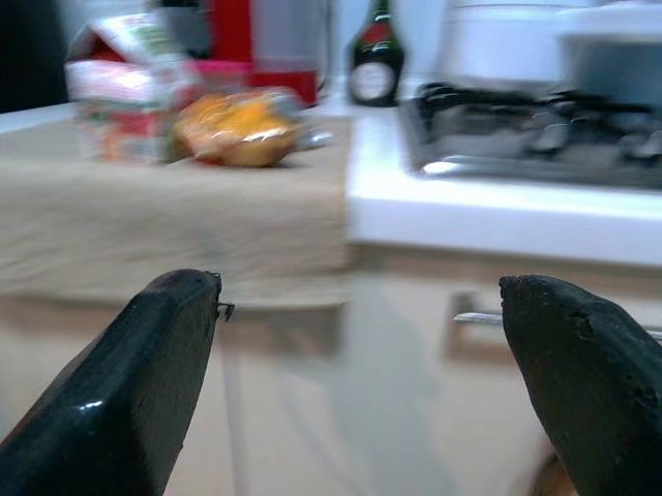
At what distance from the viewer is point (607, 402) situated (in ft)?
0.213

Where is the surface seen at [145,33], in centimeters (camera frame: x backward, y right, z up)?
(-30.7, -13.7, 15.4)

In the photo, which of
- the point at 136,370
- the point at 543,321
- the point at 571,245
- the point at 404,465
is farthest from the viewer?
the point at 404,465

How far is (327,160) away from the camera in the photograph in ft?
1.115

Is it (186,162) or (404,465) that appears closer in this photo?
(186,162)

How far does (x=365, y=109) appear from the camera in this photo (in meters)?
0.649

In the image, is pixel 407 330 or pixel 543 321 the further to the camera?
pixel 407 330

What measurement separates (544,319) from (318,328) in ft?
0.961

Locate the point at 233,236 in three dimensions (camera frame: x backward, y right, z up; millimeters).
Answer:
(-303, -71, 5)

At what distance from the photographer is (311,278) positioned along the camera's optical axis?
308 millimetres

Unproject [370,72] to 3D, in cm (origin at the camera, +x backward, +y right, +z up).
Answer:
(-67.4, 6.3, 27.4)

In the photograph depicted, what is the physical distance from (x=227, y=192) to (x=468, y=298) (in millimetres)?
200

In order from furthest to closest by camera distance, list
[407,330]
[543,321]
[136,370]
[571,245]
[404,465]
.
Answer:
[404,465], [407,330], [571,245], [543,321], [136,370]

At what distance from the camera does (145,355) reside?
0.063m

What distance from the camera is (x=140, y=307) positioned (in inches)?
2.85

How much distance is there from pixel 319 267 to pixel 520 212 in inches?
5.70

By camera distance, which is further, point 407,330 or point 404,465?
point 404,465

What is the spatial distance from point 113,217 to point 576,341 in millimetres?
319

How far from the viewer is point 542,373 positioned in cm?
8.5

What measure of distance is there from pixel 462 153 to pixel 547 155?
0.069 metres

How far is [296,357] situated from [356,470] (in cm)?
15.9

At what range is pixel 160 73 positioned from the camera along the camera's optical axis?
303 millimetres

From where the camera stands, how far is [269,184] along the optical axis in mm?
291
